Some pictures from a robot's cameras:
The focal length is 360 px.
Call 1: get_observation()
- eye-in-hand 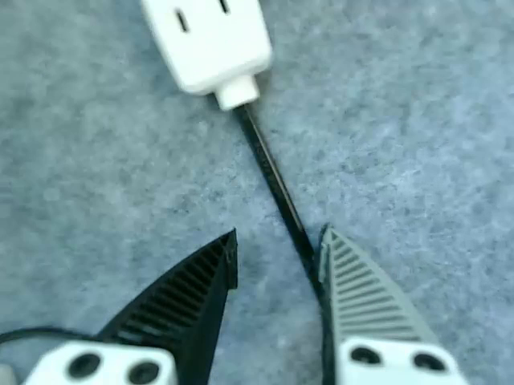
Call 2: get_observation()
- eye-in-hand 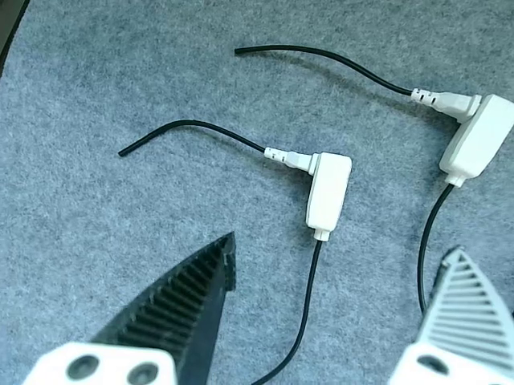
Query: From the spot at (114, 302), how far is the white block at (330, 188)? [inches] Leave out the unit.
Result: 7.3
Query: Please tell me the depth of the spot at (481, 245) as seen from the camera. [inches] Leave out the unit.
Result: 9.2
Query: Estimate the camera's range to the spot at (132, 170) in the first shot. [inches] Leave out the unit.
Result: 4.8
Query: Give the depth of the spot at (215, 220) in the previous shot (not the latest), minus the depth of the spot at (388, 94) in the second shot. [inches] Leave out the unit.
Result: -5.1
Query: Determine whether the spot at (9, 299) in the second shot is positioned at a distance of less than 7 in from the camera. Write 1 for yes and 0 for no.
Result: 0
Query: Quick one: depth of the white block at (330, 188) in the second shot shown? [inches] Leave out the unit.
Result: 8.9
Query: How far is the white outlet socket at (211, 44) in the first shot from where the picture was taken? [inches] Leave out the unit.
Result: 3.8
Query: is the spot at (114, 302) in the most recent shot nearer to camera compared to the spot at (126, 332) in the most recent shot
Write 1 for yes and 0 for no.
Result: 0
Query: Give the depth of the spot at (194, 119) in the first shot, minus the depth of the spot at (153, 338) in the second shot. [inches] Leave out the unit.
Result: 1.4
